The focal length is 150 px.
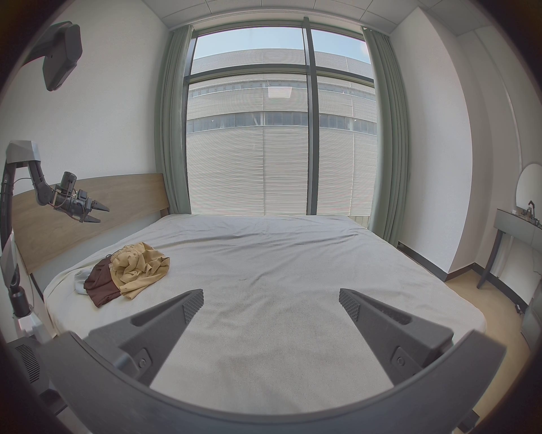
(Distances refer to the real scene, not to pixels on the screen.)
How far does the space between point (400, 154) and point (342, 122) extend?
0.70 m

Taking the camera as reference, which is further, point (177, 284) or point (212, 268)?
point (212, 268)

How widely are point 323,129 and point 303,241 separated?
1.17 meters

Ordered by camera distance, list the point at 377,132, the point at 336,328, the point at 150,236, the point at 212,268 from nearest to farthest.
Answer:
1. the point at 336,328
2. the point at 212,268
3. the point at 150,236
4. the point at 377,132

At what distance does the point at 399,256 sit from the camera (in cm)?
61.2

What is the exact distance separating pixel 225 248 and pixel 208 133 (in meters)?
1.34

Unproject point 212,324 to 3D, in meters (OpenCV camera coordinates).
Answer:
(-0.164, 0.305, 0.344)

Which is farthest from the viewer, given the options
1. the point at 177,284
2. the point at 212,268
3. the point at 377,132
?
the point at 377,132

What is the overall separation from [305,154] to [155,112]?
1.78 m

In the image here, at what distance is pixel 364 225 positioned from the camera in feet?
5.01

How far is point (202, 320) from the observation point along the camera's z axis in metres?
0.35

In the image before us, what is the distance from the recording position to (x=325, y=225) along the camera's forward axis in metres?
1.15

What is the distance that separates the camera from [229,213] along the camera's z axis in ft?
5.36

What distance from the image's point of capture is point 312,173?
1395 mm

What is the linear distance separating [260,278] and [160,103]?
6.569 feet

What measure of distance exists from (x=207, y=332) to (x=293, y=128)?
5.589 ft

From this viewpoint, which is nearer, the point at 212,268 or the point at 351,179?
the point at 212,268

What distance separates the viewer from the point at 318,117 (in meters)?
1.24

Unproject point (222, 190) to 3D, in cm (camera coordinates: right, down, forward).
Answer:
(-52.7, -29.8, 156.5)

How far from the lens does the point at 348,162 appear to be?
1.38 m

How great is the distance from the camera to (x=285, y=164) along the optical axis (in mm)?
1504

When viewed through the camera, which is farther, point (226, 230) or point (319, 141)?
point (319, 141)

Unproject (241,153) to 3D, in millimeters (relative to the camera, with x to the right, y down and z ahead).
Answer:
(-309, -679, 1470)
